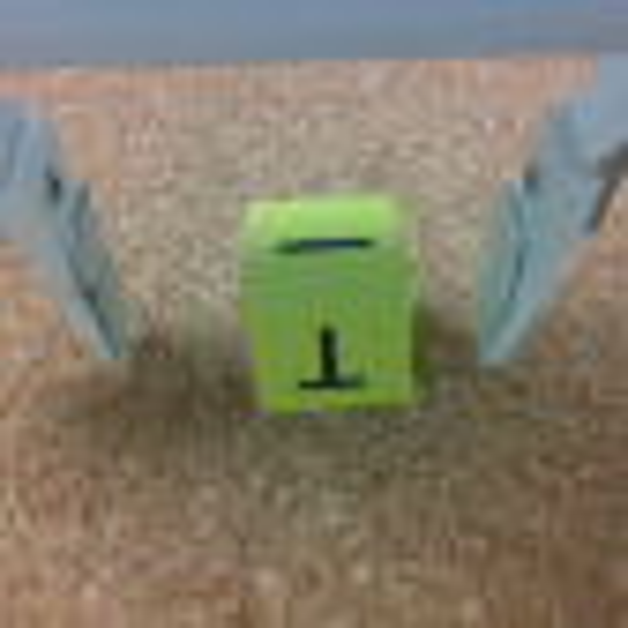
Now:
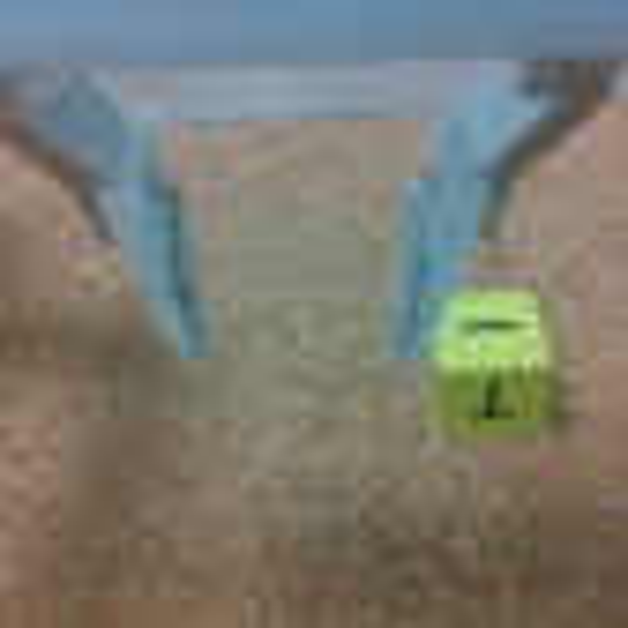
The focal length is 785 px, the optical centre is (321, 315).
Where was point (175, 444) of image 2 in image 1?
out of view
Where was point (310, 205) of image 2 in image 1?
[147, 109]
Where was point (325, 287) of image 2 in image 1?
[144, 211]
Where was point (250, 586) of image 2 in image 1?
out of view
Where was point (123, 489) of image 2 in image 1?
out of view
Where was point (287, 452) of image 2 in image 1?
[36, 439]
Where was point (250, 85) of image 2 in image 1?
out of view
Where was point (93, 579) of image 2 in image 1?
out of view
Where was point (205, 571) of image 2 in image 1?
out of view
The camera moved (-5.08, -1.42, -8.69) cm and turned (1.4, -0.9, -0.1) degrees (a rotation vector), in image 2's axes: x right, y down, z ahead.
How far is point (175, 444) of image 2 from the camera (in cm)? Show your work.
In image 1: out of view, so can't triangulate
Estimated depth: about 27.5 cm
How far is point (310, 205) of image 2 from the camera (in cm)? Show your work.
In image 1: (147, 109)
Lens distortion: small
Without the rotation = (147, 109) rotated by (-1.4, 0.9, 0.1) degrees = (161, 130)
Parallax in x = 161 - 310 = -149 px
Pixels from centre = 161 - 321 = -160 px
Depth = (focal length * move right - pixels from centre * move ahead) / parallax = (785 * (-5.08) - (-160) * (-8.69)) / (-149) = (-3987.8 - 1390.4) / (-149) = -5378.2 / (-149) = 36.1 cm
